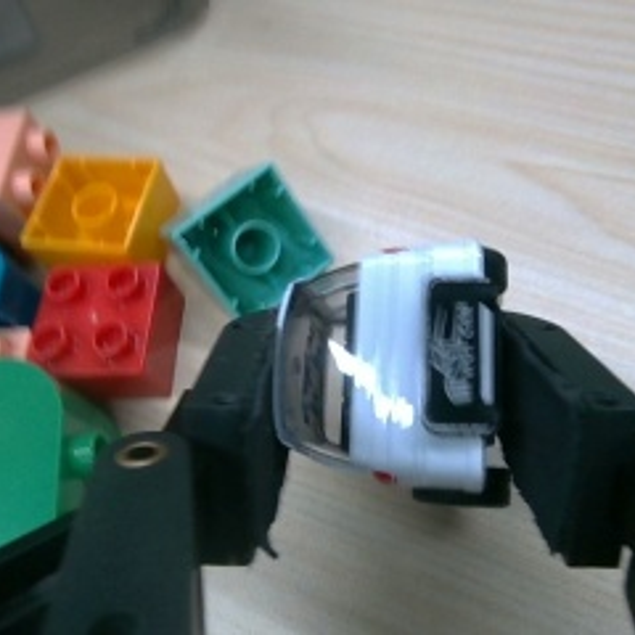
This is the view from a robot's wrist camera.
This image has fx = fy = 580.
Which side should I shove the bricks from, left or right, so it slides out of the frame across the more distant side edge?
left
Someone sharing the camera's viewpoint is told to glance toward the bricks. With 12 o'clock straight ahead, should they glance nearer 9 o'clock or 3 o'clock?
9 o'clock
